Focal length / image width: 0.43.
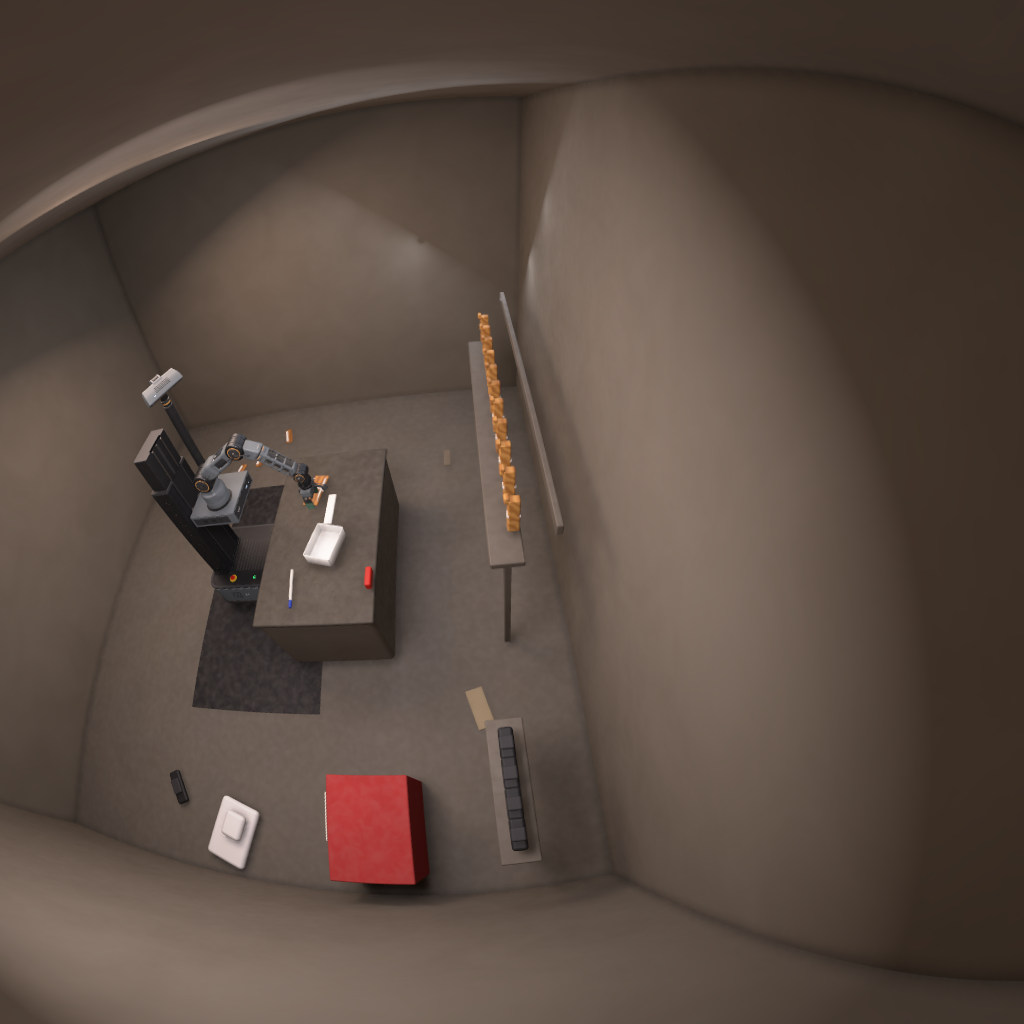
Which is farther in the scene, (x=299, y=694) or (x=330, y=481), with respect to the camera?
(x=330, y=481)

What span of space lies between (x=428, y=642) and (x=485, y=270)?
2562mm

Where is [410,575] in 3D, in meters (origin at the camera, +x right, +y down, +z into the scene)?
(-0.606, 0.379, 2.575)

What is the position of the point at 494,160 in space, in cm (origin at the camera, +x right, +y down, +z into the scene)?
(-11.4, -230.0, 225.3)

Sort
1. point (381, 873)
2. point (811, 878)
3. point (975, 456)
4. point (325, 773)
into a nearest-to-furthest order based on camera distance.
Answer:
1. point (975, 456)
2. point (811, 878)
3. point (381, 873)
4. point (325, 773)

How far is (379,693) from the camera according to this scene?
6.936 ft

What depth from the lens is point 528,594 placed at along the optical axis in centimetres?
250.8

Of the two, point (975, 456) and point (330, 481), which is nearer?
point (975, 456)

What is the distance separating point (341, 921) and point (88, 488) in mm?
3115

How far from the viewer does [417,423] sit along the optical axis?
3.450m

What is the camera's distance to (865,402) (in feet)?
1.260

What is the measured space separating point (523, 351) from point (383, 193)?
155.1 centimetres

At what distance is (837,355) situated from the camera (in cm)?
41.5

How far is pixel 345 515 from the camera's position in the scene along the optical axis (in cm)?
220.1

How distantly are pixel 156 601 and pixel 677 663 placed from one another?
3.213 metres

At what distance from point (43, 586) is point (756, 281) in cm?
355.3

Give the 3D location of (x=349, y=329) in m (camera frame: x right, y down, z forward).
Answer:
(-1.276, -1.433, 3.109)

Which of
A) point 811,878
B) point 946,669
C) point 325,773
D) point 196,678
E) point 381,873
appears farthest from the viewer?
point 196,678

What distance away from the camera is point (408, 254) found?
8.916 feet

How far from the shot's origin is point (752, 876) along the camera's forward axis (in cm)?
55.7

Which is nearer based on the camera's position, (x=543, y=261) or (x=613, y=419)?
(x=613, y=419)

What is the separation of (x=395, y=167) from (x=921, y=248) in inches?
118.77

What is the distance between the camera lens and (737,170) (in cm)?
49.3
